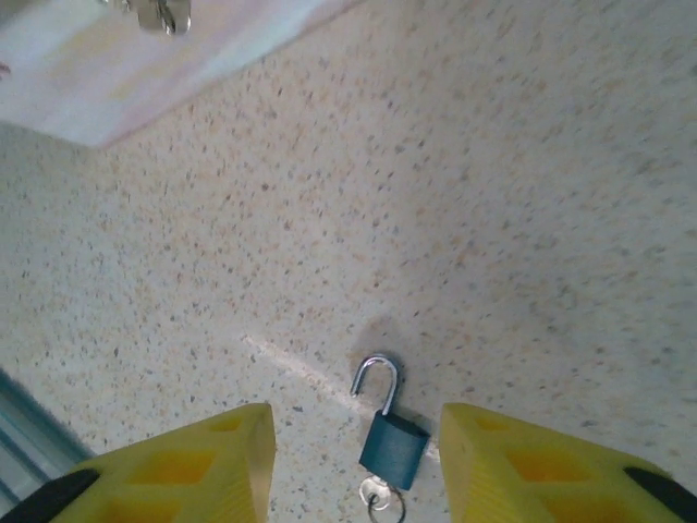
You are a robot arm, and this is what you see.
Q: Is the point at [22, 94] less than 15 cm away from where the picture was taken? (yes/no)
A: No
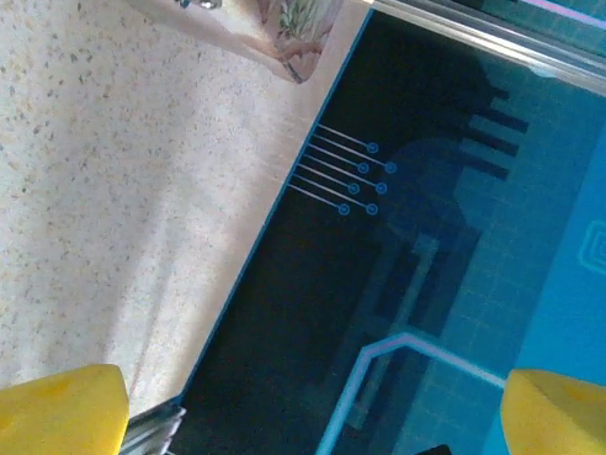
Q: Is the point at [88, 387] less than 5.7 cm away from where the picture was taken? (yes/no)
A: No
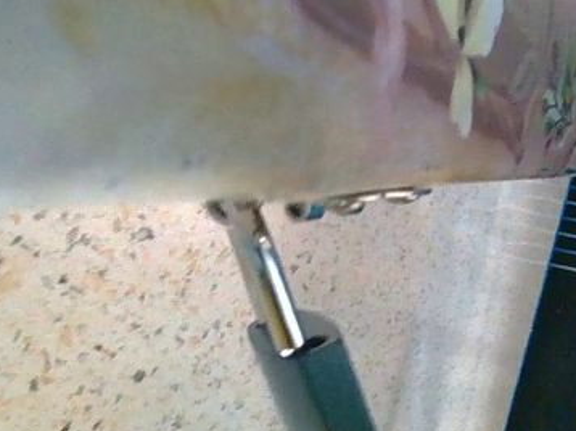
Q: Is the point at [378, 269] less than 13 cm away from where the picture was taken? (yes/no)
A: No
